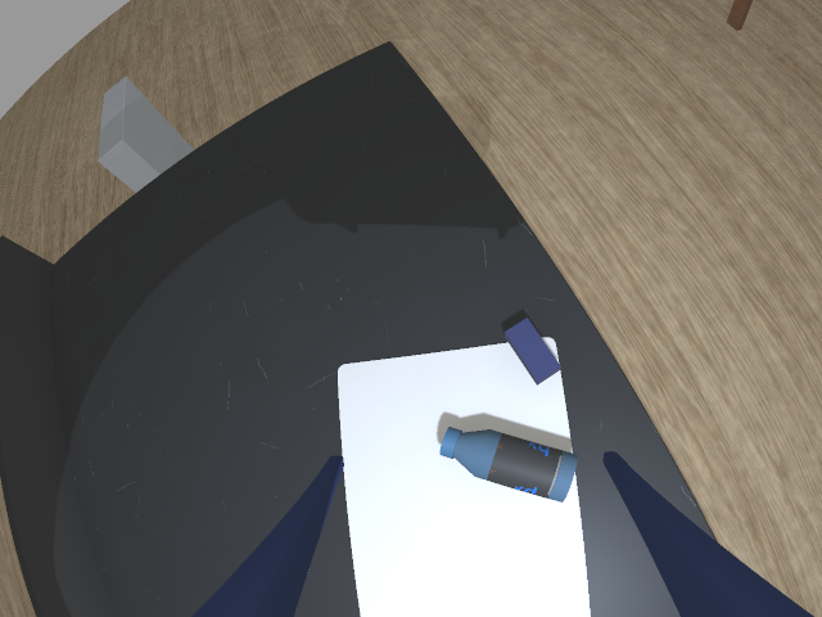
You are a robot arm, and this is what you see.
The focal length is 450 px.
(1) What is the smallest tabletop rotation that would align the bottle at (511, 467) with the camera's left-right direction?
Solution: 20 deg
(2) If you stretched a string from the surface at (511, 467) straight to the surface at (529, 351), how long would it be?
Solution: 119 millimeters
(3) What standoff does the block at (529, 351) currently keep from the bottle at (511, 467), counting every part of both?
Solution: 58 millimeters
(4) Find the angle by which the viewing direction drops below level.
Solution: 68 deg
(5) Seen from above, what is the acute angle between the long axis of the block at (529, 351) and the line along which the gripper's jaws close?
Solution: 59 deg
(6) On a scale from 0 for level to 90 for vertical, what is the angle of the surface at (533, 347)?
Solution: 0 deg
